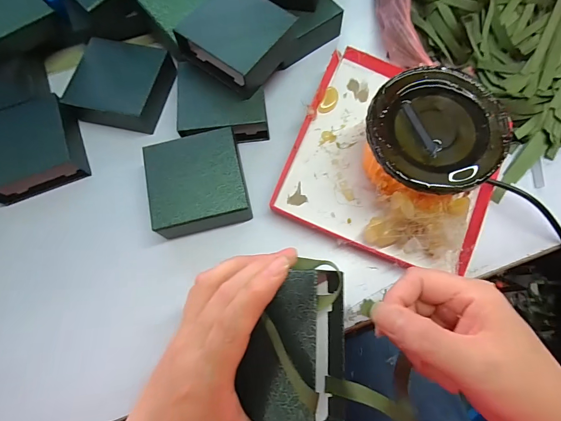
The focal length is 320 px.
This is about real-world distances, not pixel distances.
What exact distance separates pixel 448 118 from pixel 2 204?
45.6cm

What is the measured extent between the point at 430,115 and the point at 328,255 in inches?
6.24

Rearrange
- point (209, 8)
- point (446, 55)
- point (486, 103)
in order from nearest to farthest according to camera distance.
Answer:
point (486, 103) < point (209, 8) < point (446, 55)

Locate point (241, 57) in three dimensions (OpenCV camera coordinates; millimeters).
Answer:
(-38, -149, 312)

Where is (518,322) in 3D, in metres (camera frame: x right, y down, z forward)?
(0.144, 0.067, 0.190)

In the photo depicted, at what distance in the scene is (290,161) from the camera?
0.335 metres

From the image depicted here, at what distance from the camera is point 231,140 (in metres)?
0.325

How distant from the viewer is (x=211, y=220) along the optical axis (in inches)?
13.10

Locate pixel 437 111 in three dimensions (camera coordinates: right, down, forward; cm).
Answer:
(13.7, -8.7, 27.7)

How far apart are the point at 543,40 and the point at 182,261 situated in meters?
0.475

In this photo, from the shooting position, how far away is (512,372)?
172 mm

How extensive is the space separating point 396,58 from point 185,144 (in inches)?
10.58

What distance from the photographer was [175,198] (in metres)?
0.308

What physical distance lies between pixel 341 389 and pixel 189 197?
205mm

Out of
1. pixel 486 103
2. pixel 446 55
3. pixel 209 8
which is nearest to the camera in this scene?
pixel 486 103

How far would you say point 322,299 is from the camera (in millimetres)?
192

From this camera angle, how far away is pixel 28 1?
355 millimetres

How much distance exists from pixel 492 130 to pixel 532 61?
7.25 inches

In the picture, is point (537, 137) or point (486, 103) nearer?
point (486, 103)

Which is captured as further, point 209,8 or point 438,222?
point 209,8

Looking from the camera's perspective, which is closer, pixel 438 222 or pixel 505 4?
pixel 438 222

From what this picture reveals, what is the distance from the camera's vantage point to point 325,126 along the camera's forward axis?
349 mm

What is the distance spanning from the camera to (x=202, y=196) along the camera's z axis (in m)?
0.308
